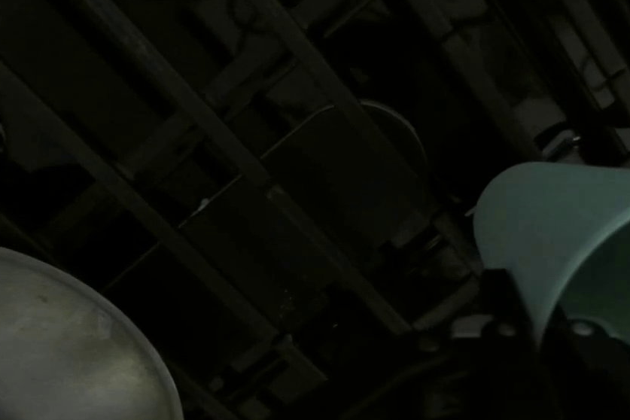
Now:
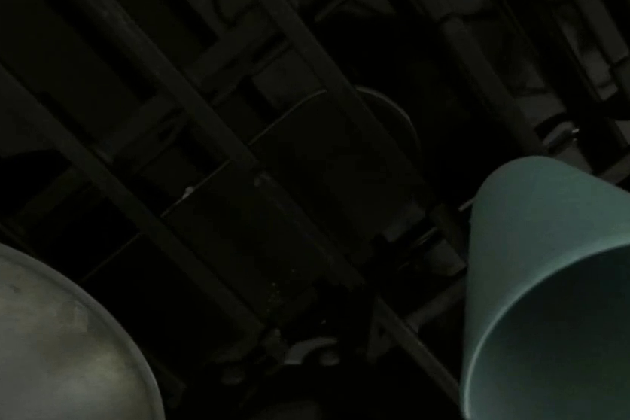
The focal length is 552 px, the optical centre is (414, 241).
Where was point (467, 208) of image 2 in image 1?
[471, 214]
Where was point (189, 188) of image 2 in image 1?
[204, 200]
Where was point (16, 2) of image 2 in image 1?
[41, 27]
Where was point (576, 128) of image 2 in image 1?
[576, 136]
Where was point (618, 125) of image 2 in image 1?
[617, 132]
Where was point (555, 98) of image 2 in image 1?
[555, 108]
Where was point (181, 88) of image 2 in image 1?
[197, 107]
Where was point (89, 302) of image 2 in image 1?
[111, 311]
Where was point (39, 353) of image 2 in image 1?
[65, 359]
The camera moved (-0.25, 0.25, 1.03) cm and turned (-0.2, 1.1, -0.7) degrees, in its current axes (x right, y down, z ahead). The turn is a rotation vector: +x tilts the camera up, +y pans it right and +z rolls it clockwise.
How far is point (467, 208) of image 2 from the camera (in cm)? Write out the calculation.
In image 1: (471, 214)
Lens distortion: small
Corrected for the turn = (471, 214) rotated by (0.2, -1.1, 0.7) degrees = (461, 213)
Parallax in x = 461 - 467 = -6 px, too small to triangulate
Depth by eye ~ 30.7 cm
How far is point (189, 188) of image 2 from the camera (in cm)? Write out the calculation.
In image 1: (204, 200)
Lens distortion: small
Corrected for the turn = (204, 200) rotated by (0.2, -1.1, 0.7) degrees = (192, 195)
Parallax in y = 195 - 188 = 7 px, too small to triangulate
Depth by eye ~ 27.6 cm
